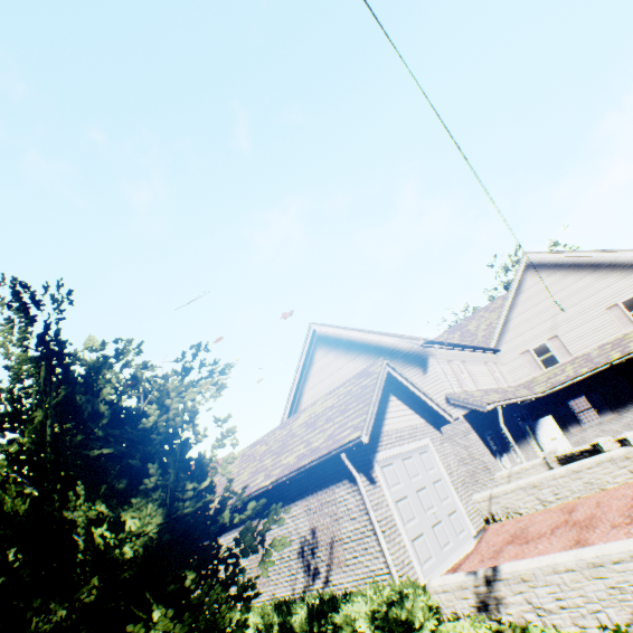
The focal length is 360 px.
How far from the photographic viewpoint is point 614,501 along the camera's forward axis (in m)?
8.76

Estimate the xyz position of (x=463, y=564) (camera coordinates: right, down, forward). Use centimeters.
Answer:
(391, 659, 940)

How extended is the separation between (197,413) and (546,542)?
965 cm

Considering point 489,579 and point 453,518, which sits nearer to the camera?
point 489,579

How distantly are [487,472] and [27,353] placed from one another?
15.2m

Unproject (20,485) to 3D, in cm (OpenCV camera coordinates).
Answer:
(-283, 163, 342)

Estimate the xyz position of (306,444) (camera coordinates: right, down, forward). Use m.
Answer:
(-0.28, 4.02, 11.10)

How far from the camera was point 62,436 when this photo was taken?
136 inches

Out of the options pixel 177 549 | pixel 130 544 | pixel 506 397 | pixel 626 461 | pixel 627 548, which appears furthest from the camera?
pixel 506 397

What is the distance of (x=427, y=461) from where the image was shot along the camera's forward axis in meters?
11.4

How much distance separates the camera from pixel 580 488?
9935 mm

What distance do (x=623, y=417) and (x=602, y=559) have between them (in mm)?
17571

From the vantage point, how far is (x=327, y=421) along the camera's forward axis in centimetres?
1136

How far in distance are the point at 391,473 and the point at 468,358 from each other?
11.6 metres

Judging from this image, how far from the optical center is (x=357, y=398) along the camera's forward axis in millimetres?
10907

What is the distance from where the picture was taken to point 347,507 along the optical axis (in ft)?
30.4

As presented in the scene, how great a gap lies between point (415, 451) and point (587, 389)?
1486 centimetres

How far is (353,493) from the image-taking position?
916 centimetres

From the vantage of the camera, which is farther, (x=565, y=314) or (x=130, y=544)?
(x=565, y=314)

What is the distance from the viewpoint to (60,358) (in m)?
3.70

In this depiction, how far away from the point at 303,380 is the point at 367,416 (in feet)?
39.4

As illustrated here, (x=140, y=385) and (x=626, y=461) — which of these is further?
(x=626, y=461)

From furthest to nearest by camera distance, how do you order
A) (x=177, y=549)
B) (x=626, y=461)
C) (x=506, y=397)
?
(x=506, y=397), (x=626, y=461), (x=177, y=549)
